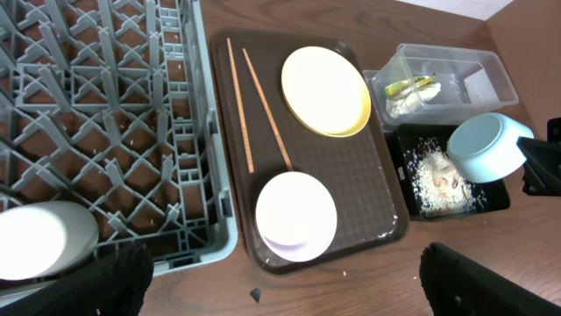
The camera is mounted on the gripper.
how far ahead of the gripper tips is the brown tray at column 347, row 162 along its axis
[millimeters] 381 millimeters
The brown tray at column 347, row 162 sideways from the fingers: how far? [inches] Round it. 5 inches right
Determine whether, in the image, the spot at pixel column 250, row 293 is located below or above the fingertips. below
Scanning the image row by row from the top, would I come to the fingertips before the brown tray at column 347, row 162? no
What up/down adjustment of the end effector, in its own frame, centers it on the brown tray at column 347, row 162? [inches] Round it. 6 inches down
